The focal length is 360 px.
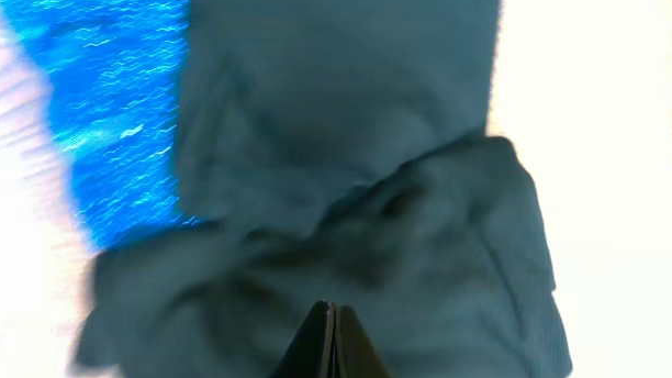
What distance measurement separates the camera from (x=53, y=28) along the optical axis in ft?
0.589

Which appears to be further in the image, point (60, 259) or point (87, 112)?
point (60, 259)

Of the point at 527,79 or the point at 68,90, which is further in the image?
the point at 527,79

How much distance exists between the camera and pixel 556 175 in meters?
0.252

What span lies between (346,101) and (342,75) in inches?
0.60

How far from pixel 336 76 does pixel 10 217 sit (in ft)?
0.719

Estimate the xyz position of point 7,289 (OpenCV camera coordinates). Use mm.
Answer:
(-209, 64, 222)

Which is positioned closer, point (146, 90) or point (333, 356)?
point (333, 356)

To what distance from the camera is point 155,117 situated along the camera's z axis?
18.6 centimetres

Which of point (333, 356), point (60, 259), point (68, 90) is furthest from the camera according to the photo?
point (60, 259)

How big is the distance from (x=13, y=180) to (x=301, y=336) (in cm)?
24.3

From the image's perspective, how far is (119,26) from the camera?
0.593ft

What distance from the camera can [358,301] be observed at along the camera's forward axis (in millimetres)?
190

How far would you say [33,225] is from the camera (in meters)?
0.219

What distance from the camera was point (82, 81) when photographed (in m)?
0.182

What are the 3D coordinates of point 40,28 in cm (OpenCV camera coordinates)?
(-15.0, -8.2, 17.9)

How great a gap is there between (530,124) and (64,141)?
28.4 cm

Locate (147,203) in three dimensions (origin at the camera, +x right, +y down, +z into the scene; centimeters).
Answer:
(-10.2, 0.8, 19.1)

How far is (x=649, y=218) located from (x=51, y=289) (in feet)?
1.359

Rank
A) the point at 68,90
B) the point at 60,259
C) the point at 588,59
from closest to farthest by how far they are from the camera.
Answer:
the point at 68,90 < the point at 60,259 < the point at 588,59

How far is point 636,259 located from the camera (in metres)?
0.262

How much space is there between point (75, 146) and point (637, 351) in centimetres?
40.2

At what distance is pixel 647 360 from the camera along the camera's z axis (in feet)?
0.881
